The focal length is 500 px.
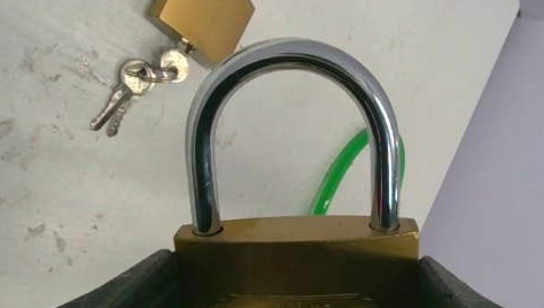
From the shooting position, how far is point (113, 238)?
0.30 meters

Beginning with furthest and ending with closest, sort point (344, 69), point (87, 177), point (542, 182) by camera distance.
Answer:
point (542, 182) > point (87, 177) > point (344, 69)

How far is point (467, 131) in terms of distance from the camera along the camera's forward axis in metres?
0.82

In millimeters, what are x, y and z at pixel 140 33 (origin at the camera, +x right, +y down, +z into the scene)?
(-67, -61, 270)

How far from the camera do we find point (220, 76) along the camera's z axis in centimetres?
13.0

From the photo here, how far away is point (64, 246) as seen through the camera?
272mm

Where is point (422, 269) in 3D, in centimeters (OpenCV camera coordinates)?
(3.9, 3.0, 12.3)

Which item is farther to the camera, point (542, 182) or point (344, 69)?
point (542, 182)

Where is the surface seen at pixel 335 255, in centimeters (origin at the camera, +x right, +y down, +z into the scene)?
(1.7, 2.6, 12.6)

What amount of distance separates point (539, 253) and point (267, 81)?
571mm

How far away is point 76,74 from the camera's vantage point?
249 millimetres

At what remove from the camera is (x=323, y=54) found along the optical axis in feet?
0.41

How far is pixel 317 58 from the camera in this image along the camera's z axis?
0.408 ft

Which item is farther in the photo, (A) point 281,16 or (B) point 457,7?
(B) point 457,7

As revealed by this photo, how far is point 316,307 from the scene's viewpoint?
129 mm

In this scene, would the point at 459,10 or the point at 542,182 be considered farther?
the point at 542,182

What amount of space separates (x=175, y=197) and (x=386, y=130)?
22.1 cm

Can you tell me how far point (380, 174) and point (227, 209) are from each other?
25.2 cm

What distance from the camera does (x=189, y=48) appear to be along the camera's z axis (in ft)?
0.93

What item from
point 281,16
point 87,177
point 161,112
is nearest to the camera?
point 87,177

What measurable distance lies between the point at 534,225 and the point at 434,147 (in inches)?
8.63

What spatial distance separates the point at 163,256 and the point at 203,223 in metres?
0.01

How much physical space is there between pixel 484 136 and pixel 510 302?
272mm
